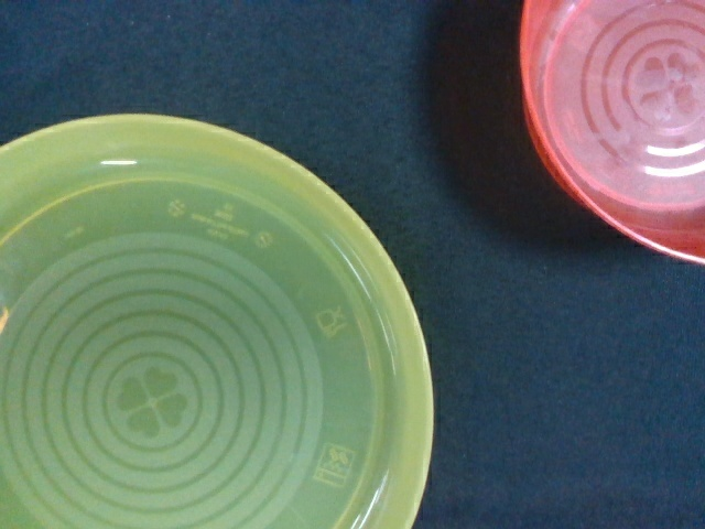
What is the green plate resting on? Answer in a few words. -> a dark blue surface
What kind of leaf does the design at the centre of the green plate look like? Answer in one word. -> Clover
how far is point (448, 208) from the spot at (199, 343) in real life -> Roughly 9.5 centimeters.
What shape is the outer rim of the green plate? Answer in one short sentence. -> The rim is round, though part of it is cut off by the photo's edge.
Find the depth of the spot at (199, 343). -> Looks like 22.3 centimeters.
